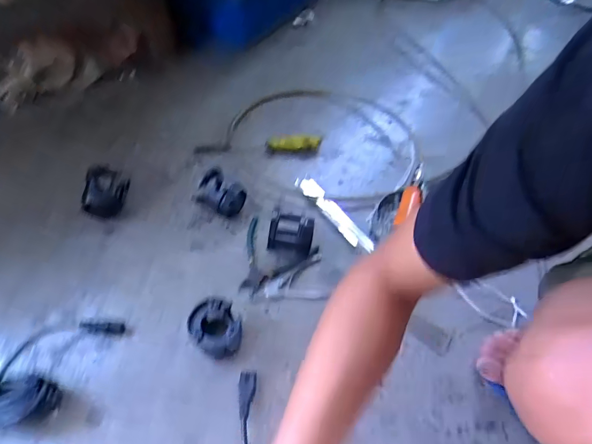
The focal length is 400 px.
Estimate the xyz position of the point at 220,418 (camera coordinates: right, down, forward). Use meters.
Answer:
(-0.103, 0.269, 0.552)

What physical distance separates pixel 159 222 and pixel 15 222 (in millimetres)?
270

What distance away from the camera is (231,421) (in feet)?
1.802

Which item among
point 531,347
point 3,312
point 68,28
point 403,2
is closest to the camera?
point 531,347

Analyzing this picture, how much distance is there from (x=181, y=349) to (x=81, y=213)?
33.3 centimetres

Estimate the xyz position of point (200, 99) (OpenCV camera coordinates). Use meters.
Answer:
(-0.332, -0.427, 1.405)

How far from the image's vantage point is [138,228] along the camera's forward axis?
29.13 inches

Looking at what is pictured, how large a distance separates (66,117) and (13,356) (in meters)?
0.557

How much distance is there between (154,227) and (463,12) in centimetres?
120.5

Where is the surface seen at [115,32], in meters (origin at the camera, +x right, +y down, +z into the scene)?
(-0.442, -0.463, 0.985)

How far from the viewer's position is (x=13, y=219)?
29.86 inches

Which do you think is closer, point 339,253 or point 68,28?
point 339,253

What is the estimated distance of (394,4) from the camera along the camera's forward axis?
145.6 centimetres

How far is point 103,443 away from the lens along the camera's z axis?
1.742 feet

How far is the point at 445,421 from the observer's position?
567 mm

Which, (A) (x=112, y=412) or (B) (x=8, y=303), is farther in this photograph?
(B) (x=8, y=303)

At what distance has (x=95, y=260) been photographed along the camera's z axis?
70.2 cm

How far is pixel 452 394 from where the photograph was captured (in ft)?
1.931

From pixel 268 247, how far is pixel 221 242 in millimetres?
88

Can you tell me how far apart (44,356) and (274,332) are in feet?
1.113

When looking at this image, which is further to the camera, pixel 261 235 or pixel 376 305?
pixel 261 235

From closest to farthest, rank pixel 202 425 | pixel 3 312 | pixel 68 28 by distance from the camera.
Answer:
pixel 202 425
pixel 3 312
pixel 68 28

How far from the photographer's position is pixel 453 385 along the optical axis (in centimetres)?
59.6
